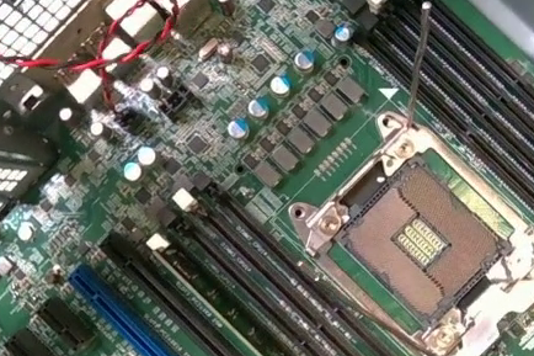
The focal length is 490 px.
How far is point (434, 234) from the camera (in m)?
0.214
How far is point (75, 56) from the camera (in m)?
0.205
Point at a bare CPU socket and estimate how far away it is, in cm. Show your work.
Pixel: (420, 237)
Opposite edges: (375, 195), (469, 289)
Apparent span = √((469 − 375)² + (289 − 195)²) = 133 px
Physical span ≈ 5.8 cm
Depth = focal length × physical span ÷ apparent span = 490 × 5.8 ÷ 133 = 21.4 cm
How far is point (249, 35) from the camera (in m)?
0.218
